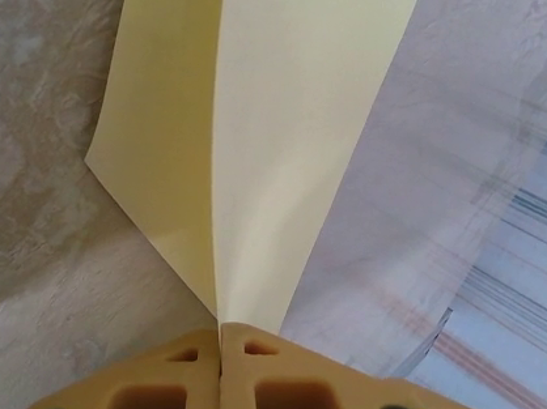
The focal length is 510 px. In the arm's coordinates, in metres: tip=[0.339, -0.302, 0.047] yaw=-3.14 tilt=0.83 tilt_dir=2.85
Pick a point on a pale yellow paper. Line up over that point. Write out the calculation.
Pale yellow paper: at (254, 52)
Going straight down, the gripper lands at: (121, 262)
Error right in the image ≈ 0.025 m
Error up in the image ≈ 0.045 m
Image right, in the arm's axes = (cos(yaw), sin(yaw)) = (cos(-3.14), sin(-3.14)) = (-1.000, -0.002)
Image up, in the arm's axes = (-sin(yaw), cos(yaw)) = (0.002, -1.000)
Move = error right · image right + error up · image up = 0.025 · (-1.000, -0.002) + 0.045 · (0.002, -1.000) = (-0.025, -0.045) m
Target = tip + move = (0.339, -0.302) + (-0.025, -0.045) = (0.314, -0.347) m
Length of the move = √((-0.025)² + (-0.045)²) = 0.051 m
Lined up before moving (within 0.02 m)? 0.051 ≥ 0.02, so no
